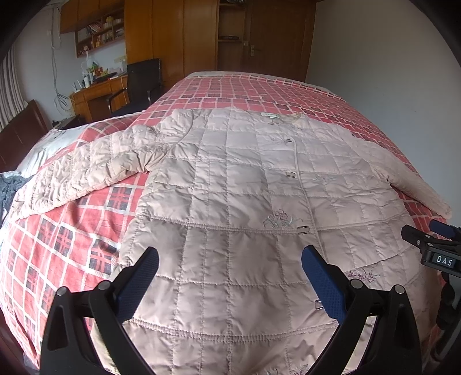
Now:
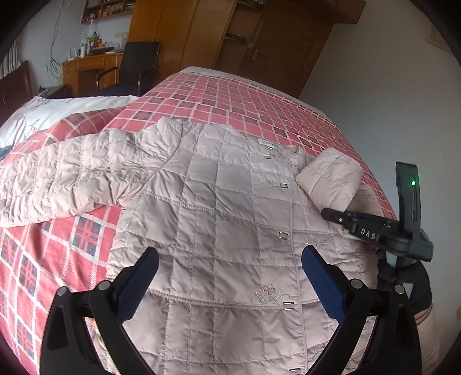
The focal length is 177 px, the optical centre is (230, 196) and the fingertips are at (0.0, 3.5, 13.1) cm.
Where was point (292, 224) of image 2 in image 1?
[299, 167]
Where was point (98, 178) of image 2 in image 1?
[128, 154]
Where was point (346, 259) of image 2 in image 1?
[360, 192]
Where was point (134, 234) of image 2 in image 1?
[159, 182]
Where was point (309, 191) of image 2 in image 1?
[314, 144]
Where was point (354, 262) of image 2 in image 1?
[370, 196]
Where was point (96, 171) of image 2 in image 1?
[125, 151]
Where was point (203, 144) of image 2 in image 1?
[212, 122]
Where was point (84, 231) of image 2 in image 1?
[117, 195]
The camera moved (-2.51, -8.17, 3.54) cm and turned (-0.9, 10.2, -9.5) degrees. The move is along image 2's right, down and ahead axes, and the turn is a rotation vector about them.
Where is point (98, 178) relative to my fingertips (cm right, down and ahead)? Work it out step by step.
Same point in image 1: (128, 154)
Lens distortion: too large to triangulate
Depth ≈ 18.2 cm
Right of the camera ≈ -17.2 cm
Down from the camera ≈ -2.3 cm
Offset = (right, down, depth) - fingertips = (-17.2, -2.3, 18.2) - (0.0, 3.5, 13.1) = (-17.2, -5.8, 5.1) cm
Between the fingers? no
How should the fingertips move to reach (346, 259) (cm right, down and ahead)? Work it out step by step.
Same point in image 1: (360, 192)
Lens distortion: too large to triangulate
Depth ≈ 23.7 cm
Right of the camera ≈ 19.4 cm
Down from the camera ≈ 10.5 cm
Offset = (right, down, depth) - fingertips = (19.4, 10.5, 23.7) - (0.0, 3.5, 13.1) = (19.4, 7.0, 10.6) cm
Between the fingers? no
